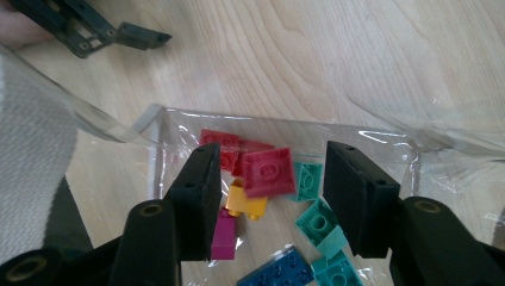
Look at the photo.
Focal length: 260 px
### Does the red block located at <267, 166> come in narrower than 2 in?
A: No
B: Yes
B

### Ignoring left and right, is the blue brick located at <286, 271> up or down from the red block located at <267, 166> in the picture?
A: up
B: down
B

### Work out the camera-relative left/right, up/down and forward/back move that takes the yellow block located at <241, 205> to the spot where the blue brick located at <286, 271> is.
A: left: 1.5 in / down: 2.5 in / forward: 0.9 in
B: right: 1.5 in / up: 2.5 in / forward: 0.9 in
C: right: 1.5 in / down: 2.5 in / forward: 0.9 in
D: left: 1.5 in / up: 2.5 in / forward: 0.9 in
C

